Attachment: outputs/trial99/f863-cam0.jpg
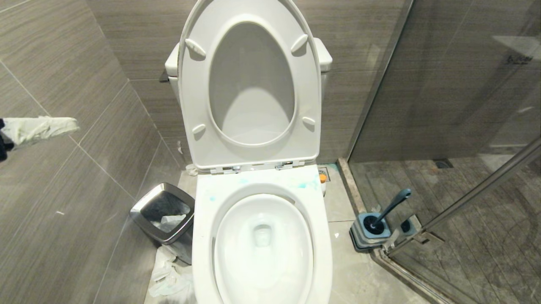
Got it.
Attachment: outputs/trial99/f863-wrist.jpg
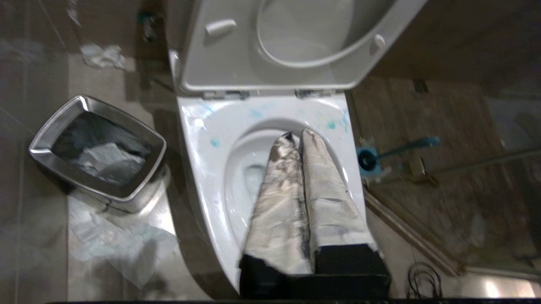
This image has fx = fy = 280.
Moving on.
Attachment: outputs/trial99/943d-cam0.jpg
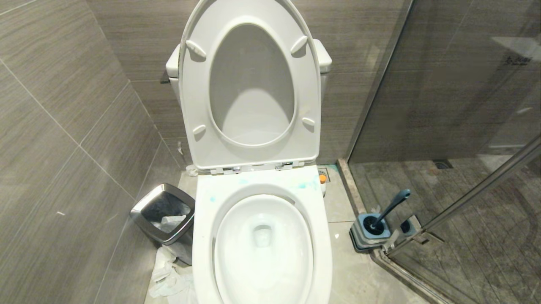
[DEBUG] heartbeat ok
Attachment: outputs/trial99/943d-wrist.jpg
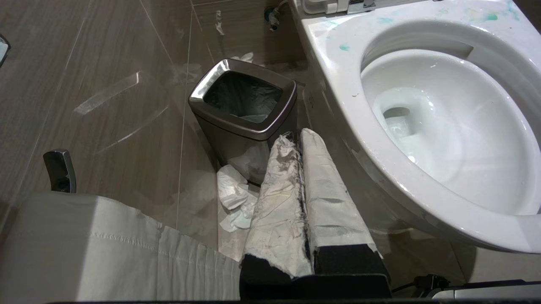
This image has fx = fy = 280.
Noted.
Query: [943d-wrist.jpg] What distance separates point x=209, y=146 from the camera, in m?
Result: 0.853
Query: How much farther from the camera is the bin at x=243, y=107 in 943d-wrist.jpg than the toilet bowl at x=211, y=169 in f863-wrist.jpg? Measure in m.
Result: 0.242
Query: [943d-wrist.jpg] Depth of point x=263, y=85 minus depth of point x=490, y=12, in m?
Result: 0.184
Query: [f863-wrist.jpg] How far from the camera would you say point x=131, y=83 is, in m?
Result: 0.997
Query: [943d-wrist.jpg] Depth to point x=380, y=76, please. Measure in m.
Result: 0.568
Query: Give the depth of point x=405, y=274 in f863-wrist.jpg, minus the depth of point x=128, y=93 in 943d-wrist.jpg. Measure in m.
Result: 0.589
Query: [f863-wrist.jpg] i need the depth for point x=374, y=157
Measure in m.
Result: 0.951
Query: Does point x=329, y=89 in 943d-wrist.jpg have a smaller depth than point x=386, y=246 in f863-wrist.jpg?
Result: Yes
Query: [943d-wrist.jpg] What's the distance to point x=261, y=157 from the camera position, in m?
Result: 0.683
